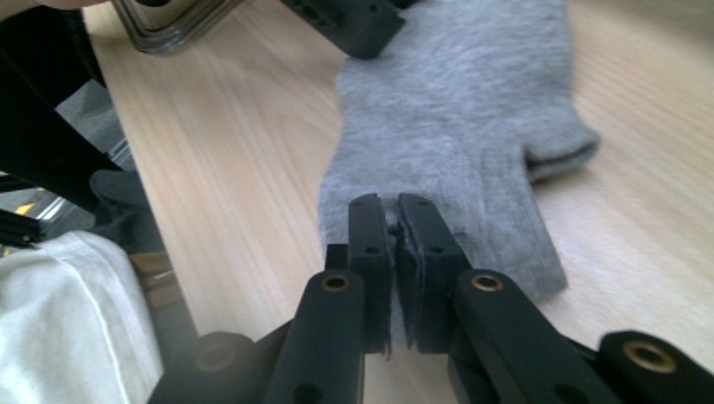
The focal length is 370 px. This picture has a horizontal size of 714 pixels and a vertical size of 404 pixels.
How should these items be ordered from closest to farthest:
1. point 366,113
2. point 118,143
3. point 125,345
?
point 366,113 < point 125,345 < point 118,143

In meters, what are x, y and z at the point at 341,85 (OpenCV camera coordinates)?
(-0.006, -0.044, 0.138)

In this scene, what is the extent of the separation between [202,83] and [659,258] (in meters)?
0.19

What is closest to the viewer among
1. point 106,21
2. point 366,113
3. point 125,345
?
point 366,113

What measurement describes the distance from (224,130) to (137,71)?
8.8cm

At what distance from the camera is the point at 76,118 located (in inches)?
54.86

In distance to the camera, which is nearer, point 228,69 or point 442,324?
point 442,324

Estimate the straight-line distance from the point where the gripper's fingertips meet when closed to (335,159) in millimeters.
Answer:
25

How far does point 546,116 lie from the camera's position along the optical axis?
0.09 m

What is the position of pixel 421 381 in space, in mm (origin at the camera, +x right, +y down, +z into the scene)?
(17, 48, 97)

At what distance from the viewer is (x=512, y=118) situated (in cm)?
9.4

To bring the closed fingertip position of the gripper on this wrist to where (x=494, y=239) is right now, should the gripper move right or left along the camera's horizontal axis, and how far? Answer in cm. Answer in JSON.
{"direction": "right", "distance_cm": 2.2}

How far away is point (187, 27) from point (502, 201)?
0.19m

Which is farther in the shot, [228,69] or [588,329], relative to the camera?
[228,69]

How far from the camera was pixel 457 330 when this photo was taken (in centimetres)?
7.0

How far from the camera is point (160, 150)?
0.566ft

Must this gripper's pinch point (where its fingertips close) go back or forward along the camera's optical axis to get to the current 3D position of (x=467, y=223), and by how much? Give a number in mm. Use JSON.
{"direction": "back", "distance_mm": 26}

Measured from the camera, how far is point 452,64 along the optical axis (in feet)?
0.35

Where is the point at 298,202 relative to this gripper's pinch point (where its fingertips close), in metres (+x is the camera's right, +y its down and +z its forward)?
(-0.030, -0.006, 0.021)

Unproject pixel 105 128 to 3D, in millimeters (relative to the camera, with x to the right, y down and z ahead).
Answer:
(-901, -258, 1303)

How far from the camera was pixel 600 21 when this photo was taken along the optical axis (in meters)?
0.12

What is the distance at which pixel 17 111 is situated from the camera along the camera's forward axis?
12.66 inches

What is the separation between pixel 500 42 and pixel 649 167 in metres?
0.05

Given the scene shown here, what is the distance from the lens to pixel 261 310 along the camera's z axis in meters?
0.12

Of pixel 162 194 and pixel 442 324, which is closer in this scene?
pixel 442 324

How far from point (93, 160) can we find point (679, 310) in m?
0.48

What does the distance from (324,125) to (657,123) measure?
105mm
